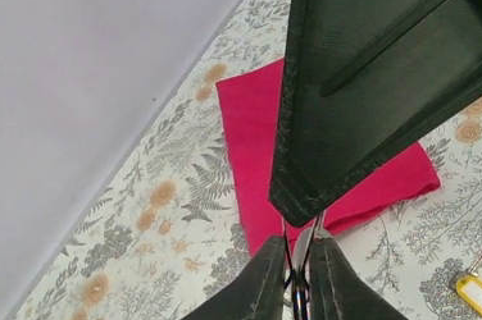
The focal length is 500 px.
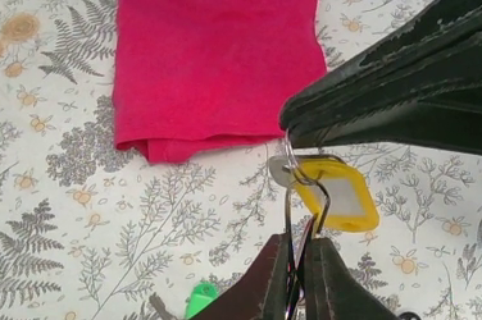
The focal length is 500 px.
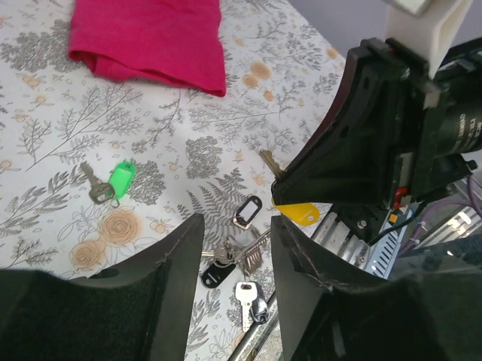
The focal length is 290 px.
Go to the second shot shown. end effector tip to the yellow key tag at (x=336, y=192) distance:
0.021 m
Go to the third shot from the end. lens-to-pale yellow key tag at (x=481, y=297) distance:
0.424 m
